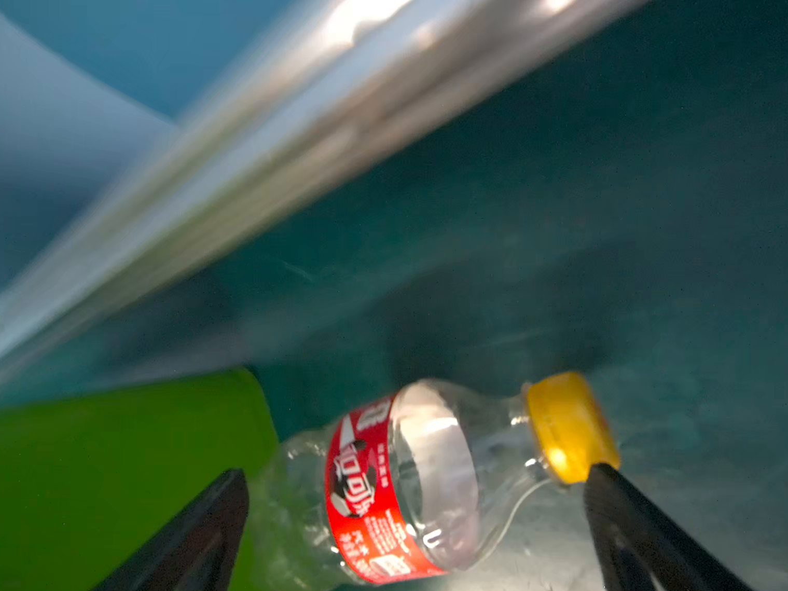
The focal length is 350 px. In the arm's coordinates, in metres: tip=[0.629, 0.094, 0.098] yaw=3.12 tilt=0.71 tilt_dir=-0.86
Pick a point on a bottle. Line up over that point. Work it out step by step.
Bottle: pixel (387, 498)
Going straight down, the gripper lands at: (483, 409)
Gap right in the picture ≈ -0.019 m
Gap up in the picture ≈ -0.017 m
Picture right, in the arm's axes = (cos(yaw), sin(yaw)) = (cos(3.12), sin(3.12)) = (-1.000, 0.022)
Picture up, in the arm's axes = (-sin(yaw), cos(yaw)) = (-0.022, -1.000)
Move = gap right * picture right + gap up * picture up = -0.019 * (-1.000, 0.022) + (-0.017) * (-0.022, -1.000) = (0.019, 0.017) m
Target = tip + move = (0.629, 0.094) + (0.019, 0.017) = (0.648, 0.111) m
Length of the move = sqrt(0.019^2 + 0.017^2) = 0.025 m
Lined up already (within 0.02 m)? 0.025 >= 0.02, so no
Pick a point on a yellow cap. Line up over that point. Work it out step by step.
Yellow cap: pixel (570, 437)
Going straight down, the gripper lands at: (483, 409)
Gap right in the picture ≈ 0.039 m
Gap up in the picture ≈ 0.010 m, after correcting for the viewing angle (in raw pixels, the point is below the landing spot)
Picture right, in the arm's axes = (cos(yaw), sin(yaw)) = (cos(3.12), sin(3.12)) = (-1.000, 0.022)
Picture up, in the arm's axes = (-sin(yaw), cos(yaw)) = (-0.022, -1.000)
Move = gap right * picture right + gap up * picture up = 0.039 * (-1.000, 0.022) + 0.010 * (-0.022, -1.000) = (-0.039, -0.009) m
Target = tip + move = (0.629, 0.094) + (-0.039, -0.009) = (0.590, 0.085) m
Length of the move = sqrt((-0.039)^2 + (-0.009)^2) = 0.040 m
Lined up already (within 0.02 m)? 0.040 >= 0.02, so no
